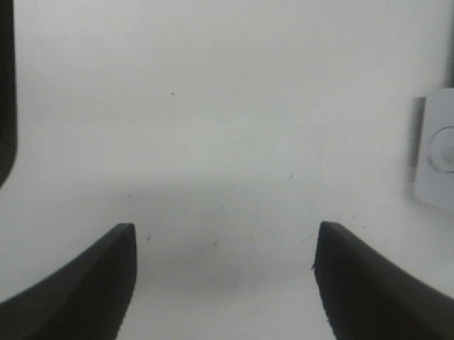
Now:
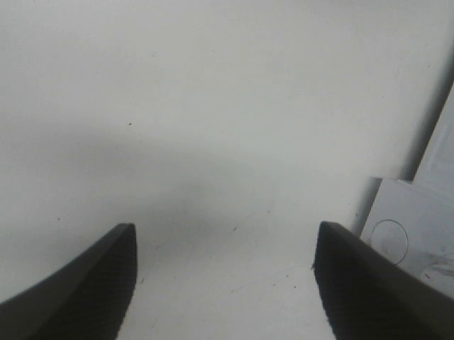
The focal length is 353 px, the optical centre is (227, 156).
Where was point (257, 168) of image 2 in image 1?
[297, 111]
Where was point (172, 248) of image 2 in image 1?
[237, 205]
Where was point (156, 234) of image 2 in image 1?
[219, 193]
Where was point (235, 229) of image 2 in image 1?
[291, 175]
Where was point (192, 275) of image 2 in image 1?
[262, 228]
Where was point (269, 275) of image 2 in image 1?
[338, 217]
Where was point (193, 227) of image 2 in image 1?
[251, 180]
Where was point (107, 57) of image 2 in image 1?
[138, 35]
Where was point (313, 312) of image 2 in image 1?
[394, 250]
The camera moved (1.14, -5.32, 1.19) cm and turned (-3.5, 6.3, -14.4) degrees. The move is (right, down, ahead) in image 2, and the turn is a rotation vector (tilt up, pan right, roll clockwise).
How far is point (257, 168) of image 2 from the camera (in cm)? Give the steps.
Match in image 1: (297, 111)
Lens distortion: small
Without the rotation = (297, 111) rotated by (3.5, -6.3, 14.4) degrees = (270, 104)
Shift in y = 104 − 168 = -64 px
Pixels from centre = 104 − 156 = -52 px
Depth = (focal length × move down − pixels from centre × move ahead) ÷ shift = (353 × (-5.32) − (-52) × 1.19) ÷ (-64) = (-1877.96 − (-61.88)) ÷ (-64) = -1816.08 ÷ (-64) = 28.4 cm
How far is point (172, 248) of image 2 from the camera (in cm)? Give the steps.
Match in image 1: (237, 205)
Lens distortion: small
Without the rotation = (237, 205) rotated by (3.5, -6.3, 14.4) degrees = (189, 180)
Shift in y = 180 − 248 = -68 px
Pixels from centre = 180 − 156 = 24 px
Depth = (focal length × move down − pixels from centre × move ahead) ÷ shift = (353 × (-5.32) − 24 × 1.19) ÷ (-68) = (-1877.96 − 28.56) ÷ (-68) = -1906.52 ÷ (-68) = 28.0 cm
